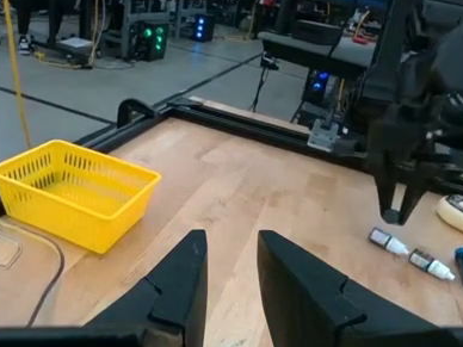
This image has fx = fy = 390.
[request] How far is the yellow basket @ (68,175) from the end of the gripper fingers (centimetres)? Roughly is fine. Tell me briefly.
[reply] approx 42 cm
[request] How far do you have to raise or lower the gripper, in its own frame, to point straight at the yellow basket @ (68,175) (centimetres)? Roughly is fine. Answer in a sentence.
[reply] The gripper should go 11 cm down.
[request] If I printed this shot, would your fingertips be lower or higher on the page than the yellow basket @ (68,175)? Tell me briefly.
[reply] In the shot, the fingertips appear lower than the yellow basket @ (68,175).
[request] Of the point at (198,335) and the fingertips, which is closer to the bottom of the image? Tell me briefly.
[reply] The point at (198,335) is closer to the bottom edge than the fingertips.
